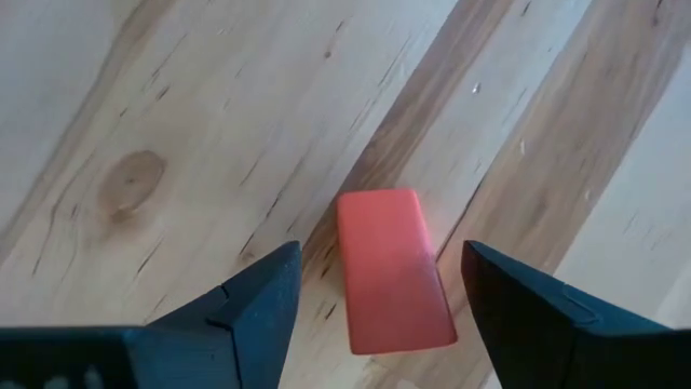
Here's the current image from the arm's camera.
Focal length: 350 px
Operator: If I want the fingers aimed exactly at the orange block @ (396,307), how do I shift them without going forward? No need to be exact. Answer in a sentence.
Robot: 2mm to the right and 9mm down should do it.
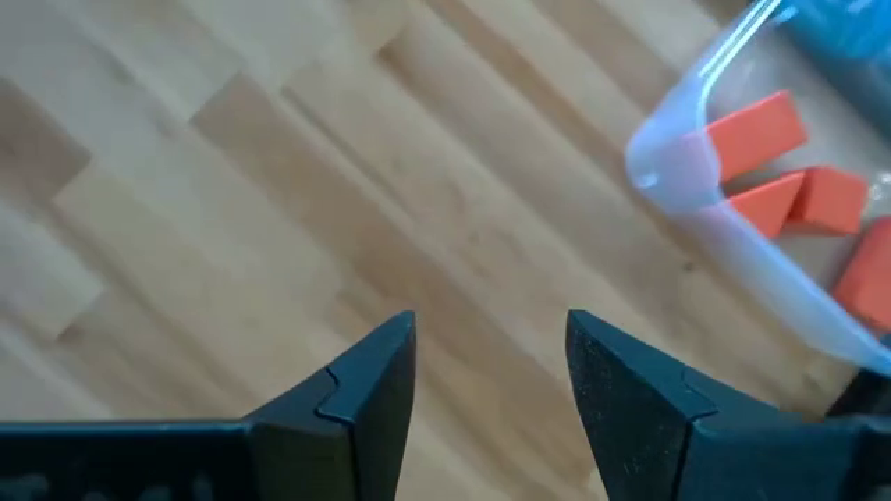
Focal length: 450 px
Operator: If I want the fingers aimed exactly at the orange block @ (759,132), how do I shift them without going forward? No need to be exact. Answer in a sentence.
Robot: 147mm to the right and 31mm up should do it.
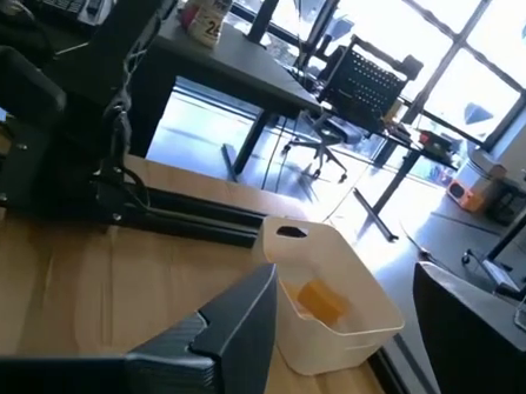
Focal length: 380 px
Operator: If I want the fingers aimed exactly at the beige bin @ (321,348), how do I shift them without going forward? No need to be exact. Answer in a sentence.
Robot: 3mm to the left and 222mm down should do it.
